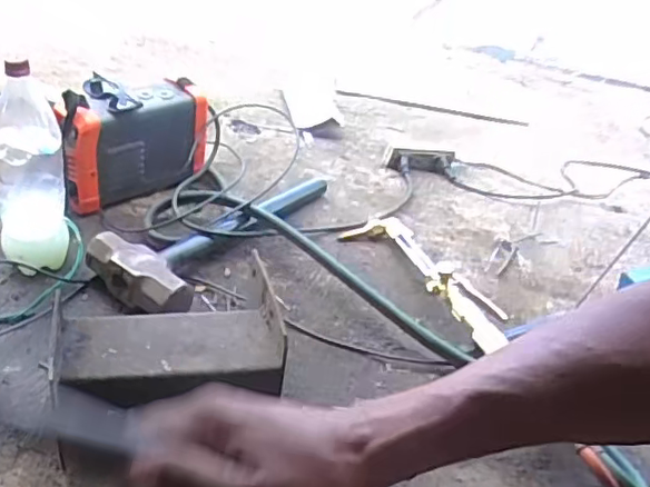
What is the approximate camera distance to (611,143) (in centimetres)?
162.1

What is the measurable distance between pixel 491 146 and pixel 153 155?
798mm

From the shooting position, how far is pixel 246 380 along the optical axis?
67.6 cm

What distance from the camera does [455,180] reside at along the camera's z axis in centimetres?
125.7

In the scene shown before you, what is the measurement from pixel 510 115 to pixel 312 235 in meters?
0.924

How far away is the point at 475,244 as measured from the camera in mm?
1068

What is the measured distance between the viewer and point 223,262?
957mm

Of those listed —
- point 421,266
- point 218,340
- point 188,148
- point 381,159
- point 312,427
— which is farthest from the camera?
point 381,159

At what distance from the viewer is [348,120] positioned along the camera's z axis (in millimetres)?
1531

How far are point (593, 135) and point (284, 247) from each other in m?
0.985

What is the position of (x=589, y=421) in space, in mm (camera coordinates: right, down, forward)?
(133, 92, 372)

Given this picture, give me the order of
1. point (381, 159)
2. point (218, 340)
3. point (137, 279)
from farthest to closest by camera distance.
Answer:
point (381, 159) > point (137, 279) > point (218, 340)

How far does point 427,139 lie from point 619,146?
43.8 cm

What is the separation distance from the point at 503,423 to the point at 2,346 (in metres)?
0.631

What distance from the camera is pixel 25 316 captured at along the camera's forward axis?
80.0 cm

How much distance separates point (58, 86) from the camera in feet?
4.415

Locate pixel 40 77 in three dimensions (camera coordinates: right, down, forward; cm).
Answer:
(-62.6, -36.8, 136.8)

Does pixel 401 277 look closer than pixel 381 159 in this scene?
Yes

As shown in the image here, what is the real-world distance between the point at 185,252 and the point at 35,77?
0.746m

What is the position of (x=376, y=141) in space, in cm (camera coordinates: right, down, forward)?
(9.9, -20.9, 139.3)

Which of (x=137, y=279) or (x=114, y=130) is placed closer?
(x=137, y=279)

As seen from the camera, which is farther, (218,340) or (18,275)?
(18,275)

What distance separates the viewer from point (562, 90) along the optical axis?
2.006 meters
